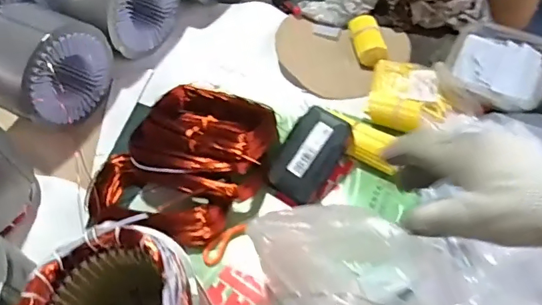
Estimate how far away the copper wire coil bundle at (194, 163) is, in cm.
63.9
